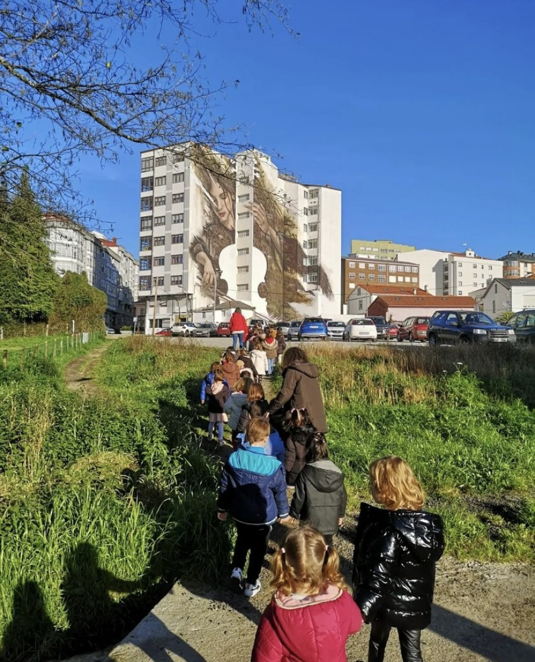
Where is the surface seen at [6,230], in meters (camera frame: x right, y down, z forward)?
(-3.55, -1.37, 7.43)

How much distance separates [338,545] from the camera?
5.07 metres

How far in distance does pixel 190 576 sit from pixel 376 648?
180 cm

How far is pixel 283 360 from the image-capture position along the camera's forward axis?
6.91 metres

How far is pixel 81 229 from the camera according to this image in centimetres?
715

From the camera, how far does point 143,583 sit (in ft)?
14.5

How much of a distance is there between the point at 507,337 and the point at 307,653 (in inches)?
764

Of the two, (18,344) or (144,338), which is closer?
(144,338)

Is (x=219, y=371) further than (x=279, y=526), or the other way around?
(x=219, y=371)

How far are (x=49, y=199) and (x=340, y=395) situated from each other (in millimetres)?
7188

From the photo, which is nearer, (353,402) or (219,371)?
(219,371)

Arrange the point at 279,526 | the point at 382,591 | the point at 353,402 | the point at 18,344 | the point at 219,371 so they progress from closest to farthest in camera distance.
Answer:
the point at 382,591
the point at 279,526
the point at 219,371
the point at 353,402
the point at 18,344

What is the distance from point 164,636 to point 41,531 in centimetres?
163

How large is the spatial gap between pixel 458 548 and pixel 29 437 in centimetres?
518

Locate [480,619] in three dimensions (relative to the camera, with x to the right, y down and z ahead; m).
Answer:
(1.46, 1.98, 3.75)

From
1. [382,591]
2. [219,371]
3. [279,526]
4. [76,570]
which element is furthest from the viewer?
[219,371]

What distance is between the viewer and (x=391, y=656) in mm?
3338

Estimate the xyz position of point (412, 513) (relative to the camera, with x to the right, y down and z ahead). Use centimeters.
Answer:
(76, 95, 285)

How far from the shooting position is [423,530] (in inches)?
110

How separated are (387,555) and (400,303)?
260ft

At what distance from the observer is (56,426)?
741 cm

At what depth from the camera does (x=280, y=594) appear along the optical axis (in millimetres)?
2297

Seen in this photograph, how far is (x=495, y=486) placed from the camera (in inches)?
263
